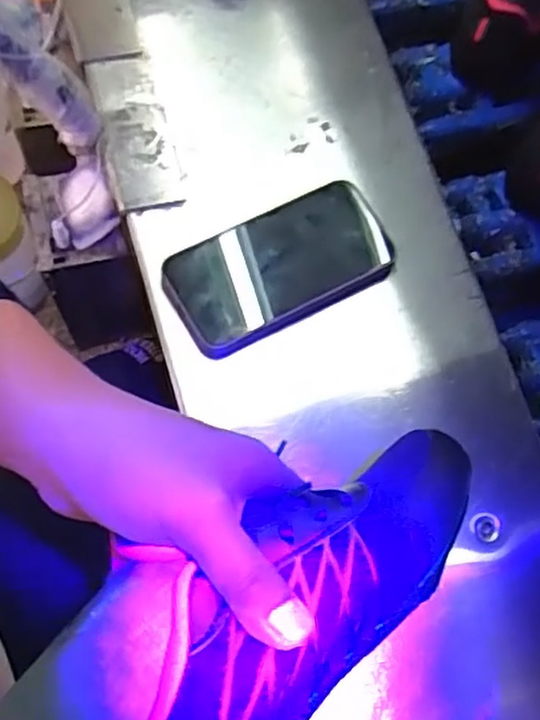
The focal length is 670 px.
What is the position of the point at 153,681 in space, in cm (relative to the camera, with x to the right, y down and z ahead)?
(-4.2, 11.6, 23.1)

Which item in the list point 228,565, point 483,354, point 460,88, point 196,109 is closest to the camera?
point 228,565

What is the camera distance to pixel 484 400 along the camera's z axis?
0.490 m

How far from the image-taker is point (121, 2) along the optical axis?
23.62 inches

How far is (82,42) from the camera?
57.4 centimetres

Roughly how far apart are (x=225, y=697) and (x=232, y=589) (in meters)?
0.038

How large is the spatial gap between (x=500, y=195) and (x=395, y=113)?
11.5cm

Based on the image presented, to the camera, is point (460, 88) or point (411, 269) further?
point (460, 88)

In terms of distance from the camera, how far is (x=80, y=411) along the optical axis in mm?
259

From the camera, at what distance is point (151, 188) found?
1.732 feet

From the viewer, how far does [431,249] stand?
538mm

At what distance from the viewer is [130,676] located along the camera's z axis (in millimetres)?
233

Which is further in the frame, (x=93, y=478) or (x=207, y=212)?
(x=207, y=212)

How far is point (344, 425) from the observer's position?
1.641 ft

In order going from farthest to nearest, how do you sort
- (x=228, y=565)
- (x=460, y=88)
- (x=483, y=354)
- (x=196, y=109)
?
1. (x=460, y=88)
2. (x=196, y=109)
3. (x=483, y=354)
4. (x=228, y=565)

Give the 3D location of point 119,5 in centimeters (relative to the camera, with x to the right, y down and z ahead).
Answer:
(-11.8, -27.8, 59.0)

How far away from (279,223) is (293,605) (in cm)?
33.2

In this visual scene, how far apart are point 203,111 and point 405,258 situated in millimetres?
198

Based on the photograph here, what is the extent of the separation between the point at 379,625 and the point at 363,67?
495 millimetres

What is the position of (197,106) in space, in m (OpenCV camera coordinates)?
(-0.056, -0.196, 0.568)

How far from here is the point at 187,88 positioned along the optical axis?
1.884ft

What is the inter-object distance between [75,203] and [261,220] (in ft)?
0.494

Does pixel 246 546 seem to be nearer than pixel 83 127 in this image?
Yes
